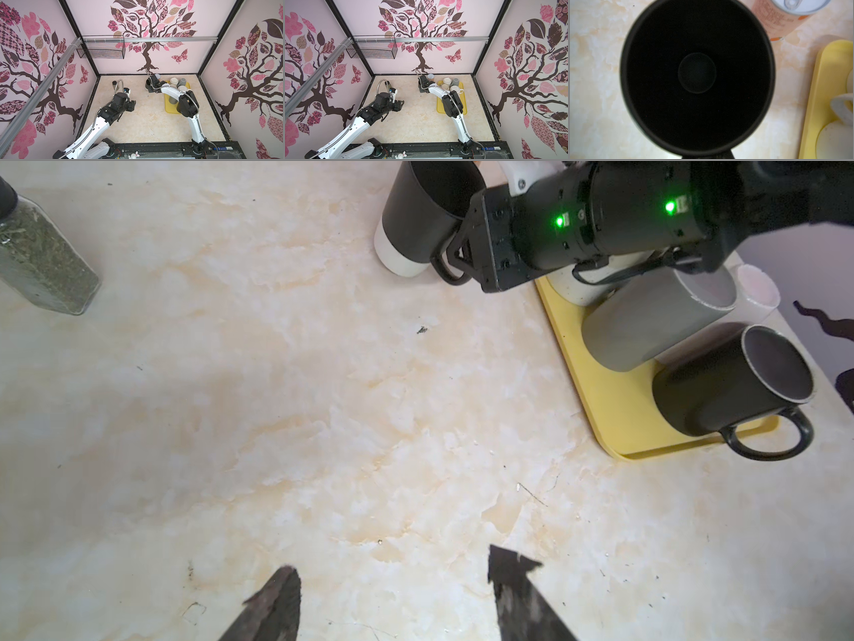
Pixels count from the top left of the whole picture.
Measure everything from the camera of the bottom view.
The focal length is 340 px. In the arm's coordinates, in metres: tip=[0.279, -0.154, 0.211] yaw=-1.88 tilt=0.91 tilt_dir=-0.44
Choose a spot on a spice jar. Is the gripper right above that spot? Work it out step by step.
Spice jar: at (9, 247)
Going straight down, the gripper lands at: (349, 569)
Gap right in the picture ~ -0.253 m
Gap up in the picture ~ 0.194 m
Picture right, in the arm's axes = (cos(yaw), sin(yaw)) = (cos(-1.88), sin(-1.88)) = (-0.304, -0.953)
Picture up, in the arm's axes = (-sin(yaw), cos(yaw)) = (0.953, -0.304)
Move = gap right * picture right + gap up * picture up = -0.253 * (-0.304, -0.953) + 0.194 * (0.953, -0.304) = (0.262, 0.182) m
New position = tip + move = (0.279, -0.154) + (0.262, 0.182) = (0.541, 0.028) m
Length of the move = sqrt(0.262**2 + 0.182**2) = 0.319 m
Lined up (within 0.02 m)? 0.319 >= 0.02, so no
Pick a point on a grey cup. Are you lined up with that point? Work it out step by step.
Grey cup: at (648, 325)
Going straight down, the gripper lands at: (349, 569)
Gap right in the picture ~ 0.285 m
Gap up in the picture ~ 0.205 m
Picture right, in the arm's axes = (cos(yaw), sin(yaw)) = (cos(-1.88), sin(-1.88)) = (-0.304, -0.953)
Picture up, in the arm's axes = (-sin(yaw), cos(yaw)) = (0.953, -0.304)
Move = gap right * picture right + gap up * picture up = 0.285 * (-0.304, -0.953) + 0.205 * (0.953, -0.304) = (0.109, -0.334) m
New position = tip + move = (0.279, -0.154) + (0.109, -0.334) = (0.388, -0.488) m
Length of the move = sqrt(0.109**2 + (-0.334)**2) = 0.351 m
Lined up (within 0.02 m)? 0.351 >= 0.02, so no
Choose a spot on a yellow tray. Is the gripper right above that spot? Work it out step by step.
Yellow tray: at (622, 426)
Going straight down, the gripper lands at: (349, 569)
Gap right in the picture ~ 0.295 m
Gap up in the picture ~ 0.132 m
Picture right, in the arm's axes = (cos(yaw), sin(yaw)) = (cos(-1.88), sin(-1.88)) = (-0.304, -0.953)
Picture up, in the arm's axes = (-sin(yaw), cos(yaw)) = (0.953, -0.304)
Move = gap right * picture right + gap up * picture up = 0.295 * (-0.304, -0.953) + 0.132 * (0.953, -0.304) = (0.036, -0.321) m
New position = tip + move = (0.279, -0.154) + (0.036, -0.321) = (0.315, -0.475) m
Length of the move = sqrt(0.036**2 + (-0.321)**2) = 0.323 m
Lined up (within 0.02 m)? 0.323 >= 0.02, so no
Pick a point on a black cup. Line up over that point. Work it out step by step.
Black cup: at (727, 389)
Going straight down, the gripper lands at: (349, 569)
Gap right in the picture ~ 0.355 m
Gap up in the picture ~ 0.146 m
Picture right, in the arm's axes = (cos(yaw), sin(yaw)) = (cos(-1.88), sin(-1.88)) = (-0.304, -0.953)
Picture up, in the arm's axes = (-sin(yaw), cos(yaw)) = (0.953, -0.304)
Move = gap right * picture right + gap up * picture up = 0.355 * (-0.304, -0.953) + 0.146 * (0.953, -0.304) = (0.031, -0.383) m
New position = tip + move = (0.279, -0.154) + (0.031, -0.383) = (0.310, -0.537) m
Length of the move = sqrt(0.031**2 + (-0.383)**2) = 0.384 m
Lined up before the move (within 0.02 m)? 0.384 >= 0.02, so no
